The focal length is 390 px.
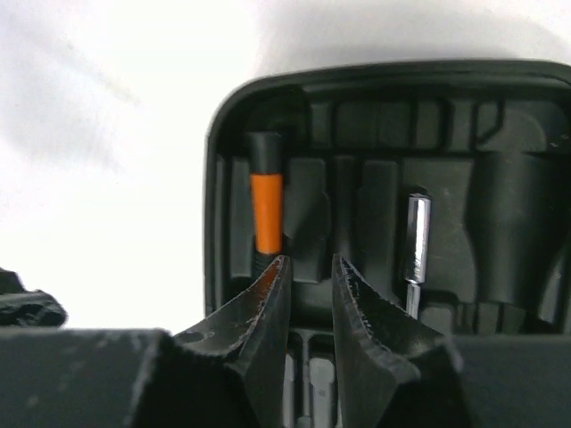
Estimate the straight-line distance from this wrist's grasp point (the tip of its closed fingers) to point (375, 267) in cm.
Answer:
2.7

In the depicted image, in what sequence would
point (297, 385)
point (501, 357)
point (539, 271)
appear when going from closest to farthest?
1. point (501, 357)
2. point (539, 271)
3. point (297, 385)

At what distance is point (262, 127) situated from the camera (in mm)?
160

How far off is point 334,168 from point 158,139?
0.308ft

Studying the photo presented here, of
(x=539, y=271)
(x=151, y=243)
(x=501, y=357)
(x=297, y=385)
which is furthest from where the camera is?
(x=151, y=243)

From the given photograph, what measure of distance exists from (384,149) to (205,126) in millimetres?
86

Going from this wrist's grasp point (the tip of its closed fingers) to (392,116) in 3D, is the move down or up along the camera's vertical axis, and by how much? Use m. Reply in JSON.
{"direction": "up", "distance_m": 0.058}

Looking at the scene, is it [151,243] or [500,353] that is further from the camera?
[151,243]

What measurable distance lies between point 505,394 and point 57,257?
0.824ft

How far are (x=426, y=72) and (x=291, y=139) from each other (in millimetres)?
59

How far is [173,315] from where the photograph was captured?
0.22 meters

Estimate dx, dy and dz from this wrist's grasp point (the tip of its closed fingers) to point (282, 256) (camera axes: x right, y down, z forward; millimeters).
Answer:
(-11, -2, 3)

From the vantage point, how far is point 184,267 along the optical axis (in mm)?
208

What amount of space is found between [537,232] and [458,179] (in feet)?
0.12

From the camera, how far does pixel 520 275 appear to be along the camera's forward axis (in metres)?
0.15

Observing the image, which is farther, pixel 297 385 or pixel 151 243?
pixel 151 243

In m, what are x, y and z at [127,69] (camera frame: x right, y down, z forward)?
(-0.076, -0.070, 0.192)

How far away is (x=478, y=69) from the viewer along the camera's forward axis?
0.12 meters

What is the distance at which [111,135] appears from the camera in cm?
20.3

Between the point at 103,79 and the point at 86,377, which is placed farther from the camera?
the point at 103,79

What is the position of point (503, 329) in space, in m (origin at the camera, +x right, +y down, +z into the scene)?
(0.094, 0.050, 0.158)

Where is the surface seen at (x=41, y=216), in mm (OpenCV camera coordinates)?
(-138, 1, 227)

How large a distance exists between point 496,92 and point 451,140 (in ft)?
0.08

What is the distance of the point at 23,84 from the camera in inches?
8.29

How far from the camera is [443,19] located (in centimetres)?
14.8

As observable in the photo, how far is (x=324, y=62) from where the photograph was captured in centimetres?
16.5

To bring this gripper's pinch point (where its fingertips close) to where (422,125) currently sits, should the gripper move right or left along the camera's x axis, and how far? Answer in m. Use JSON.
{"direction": "right", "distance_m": 0.044}
